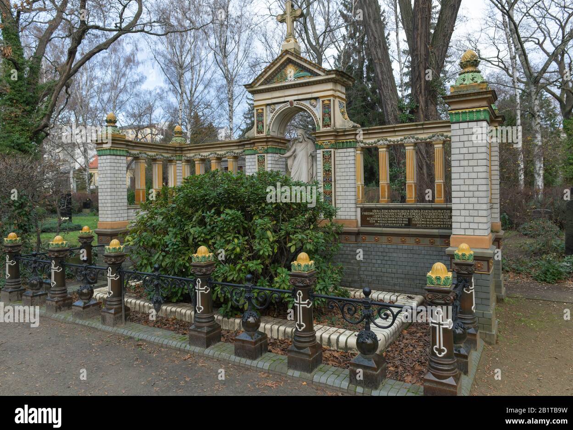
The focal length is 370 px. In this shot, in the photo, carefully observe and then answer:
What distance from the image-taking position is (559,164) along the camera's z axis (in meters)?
17.7

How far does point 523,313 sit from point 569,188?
10.2m

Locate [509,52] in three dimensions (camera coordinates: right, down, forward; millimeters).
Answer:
(10787, -7835, 17852)

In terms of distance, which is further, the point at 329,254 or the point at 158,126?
the point at 158,126

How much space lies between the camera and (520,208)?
1569cm

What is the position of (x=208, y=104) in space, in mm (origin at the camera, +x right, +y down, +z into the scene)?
(-5394, -7615, 25807)

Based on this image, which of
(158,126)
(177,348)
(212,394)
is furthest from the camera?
(158,126)

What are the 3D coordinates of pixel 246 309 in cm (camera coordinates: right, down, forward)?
(-66, 154, 610)

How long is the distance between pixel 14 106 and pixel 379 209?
11615mm

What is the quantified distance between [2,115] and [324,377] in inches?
498

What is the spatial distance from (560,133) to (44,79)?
27.5 meters

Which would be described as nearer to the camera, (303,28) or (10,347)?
(10,347)

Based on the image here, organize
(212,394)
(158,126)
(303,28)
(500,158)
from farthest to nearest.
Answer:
(158,126) → (303,28) → (500,158) → (212,394)

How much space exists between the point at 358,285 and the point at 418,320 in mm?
2033

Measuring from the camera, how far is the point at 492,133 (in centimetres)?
729

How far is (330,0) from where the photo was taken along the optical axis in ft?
69.4

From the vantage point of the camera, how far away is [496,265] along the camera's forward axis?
754 cm

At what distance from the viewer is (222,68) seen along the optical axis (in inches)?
885

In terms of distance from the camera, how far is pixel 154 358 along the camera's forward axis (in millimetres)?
5277

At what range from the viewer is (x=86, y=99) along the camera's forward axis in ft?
90.4

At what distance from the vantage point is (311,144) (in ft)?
31.3

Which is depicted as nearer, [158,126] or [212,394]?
[212,394]

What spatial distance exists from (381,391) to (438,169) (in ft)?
18.2
